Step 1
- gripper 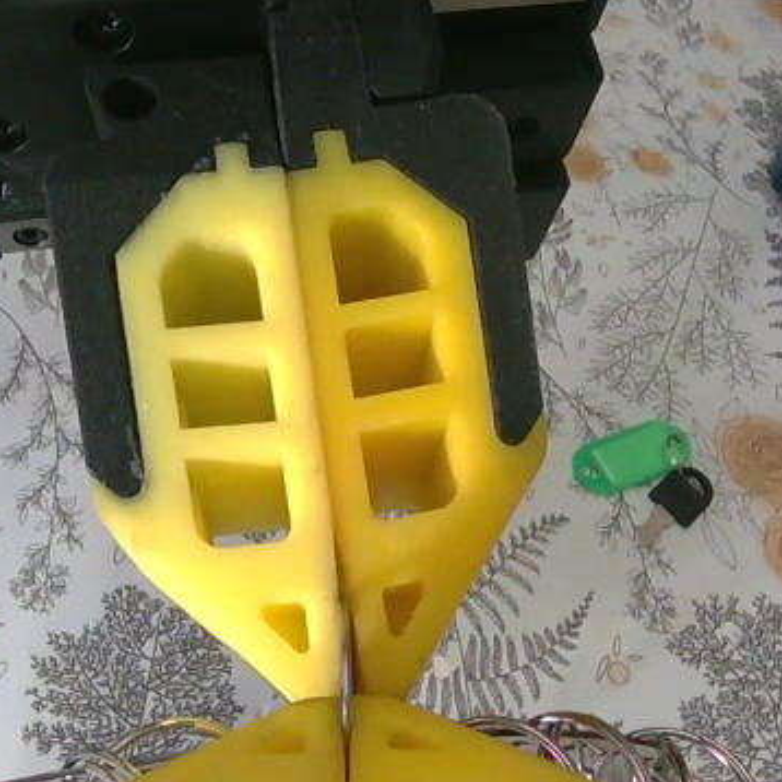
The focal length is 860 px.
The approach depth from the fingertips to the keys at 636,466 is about 20.7 cm.
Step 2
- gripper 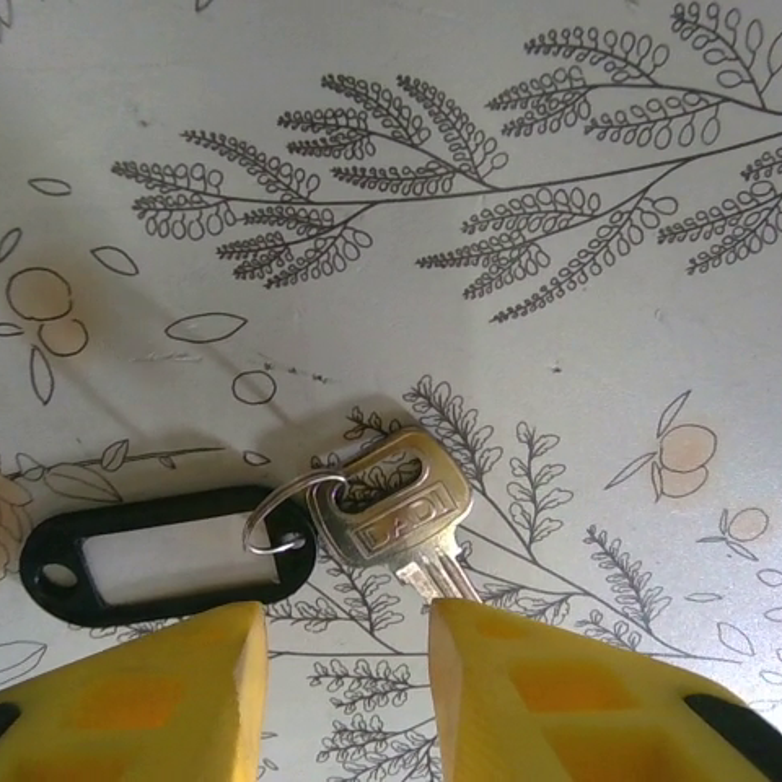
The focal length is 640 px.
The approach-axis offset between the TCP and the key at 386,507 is 1.3 cm.
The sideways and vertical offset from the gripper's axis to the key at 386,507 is 0.6 cm to the right and 1.3 cm up.
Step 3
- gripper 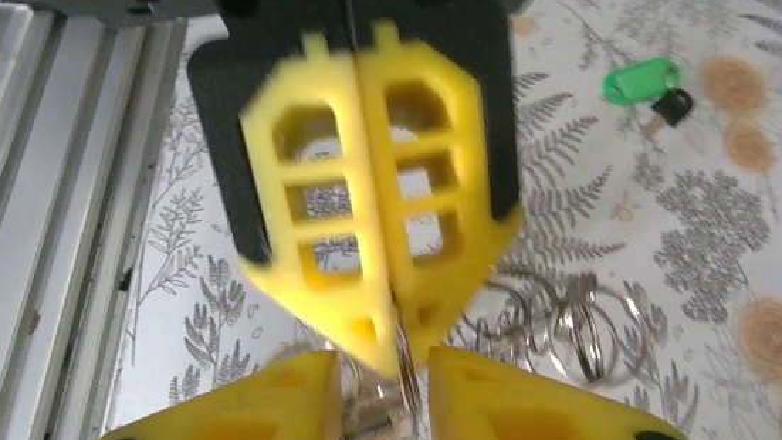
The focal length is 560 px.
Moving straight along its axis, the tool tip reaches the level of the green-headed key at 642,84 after 23.4 cm.
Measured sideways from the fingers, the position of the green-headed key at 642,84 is 15.1 cm to the right.
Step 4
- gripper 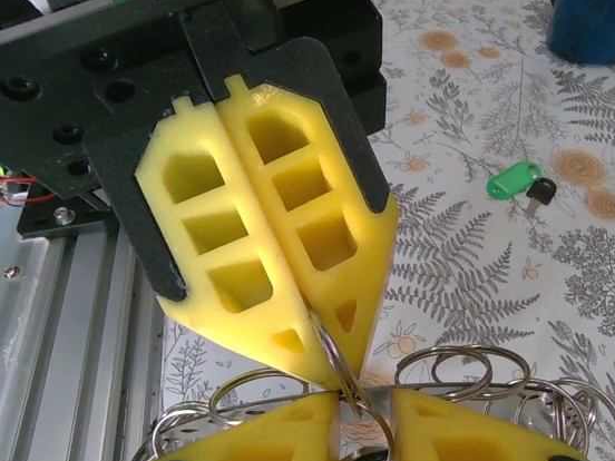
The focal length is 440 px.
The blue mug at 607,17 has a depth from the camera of 38.6 cm.
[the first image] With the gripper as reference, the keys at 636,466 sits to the right.
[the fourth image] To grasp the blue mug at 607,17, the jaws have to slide right.
